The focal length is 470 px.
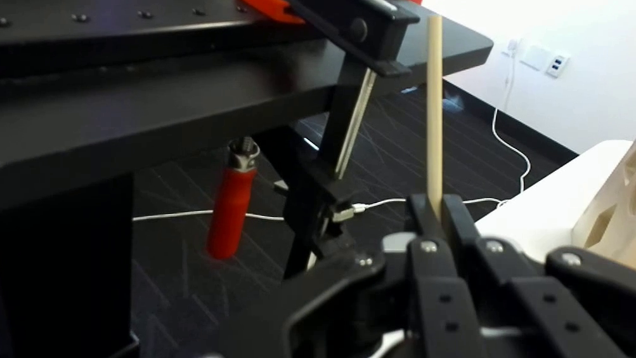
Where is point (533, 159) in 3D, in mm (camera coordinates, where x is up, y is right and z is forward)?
(116, 1288, 2703)

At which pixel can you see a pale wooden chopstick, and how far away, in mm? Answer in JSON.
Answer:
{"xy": [434, 108], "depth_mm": 161}

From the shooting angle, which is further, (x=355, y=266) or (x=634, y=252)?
(x=634, y=252)

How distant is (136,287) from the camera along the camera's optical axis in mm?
1260

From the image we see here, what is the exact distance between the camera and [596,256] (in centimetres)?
11.8

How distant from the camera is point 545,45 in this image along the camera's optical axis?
8.775 ft

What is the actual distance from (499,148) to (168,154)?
2.801 m

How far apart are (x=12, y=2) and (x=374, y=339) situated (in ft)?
0.562

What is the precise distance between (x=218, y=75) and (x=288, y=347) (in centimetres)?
13.4

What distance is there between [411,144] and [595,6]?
1.247 meters

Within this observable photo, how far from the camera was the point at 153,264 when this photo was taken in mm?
1329

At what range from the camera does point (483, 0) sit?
2.887m

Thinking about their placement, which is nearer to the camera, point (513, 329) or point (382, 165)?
point (513, 329)

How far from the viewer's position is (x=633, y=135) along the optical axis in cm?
244.0

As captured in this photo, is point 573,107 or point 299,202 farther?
point 573,107

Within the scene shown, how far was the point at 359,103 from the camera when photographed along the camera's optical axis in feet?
0.700

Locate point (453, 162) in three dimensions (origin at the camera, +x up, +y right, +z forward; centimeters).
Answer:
(8.9, 71.7, 241.6)

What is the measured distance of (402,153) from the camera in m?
2.353
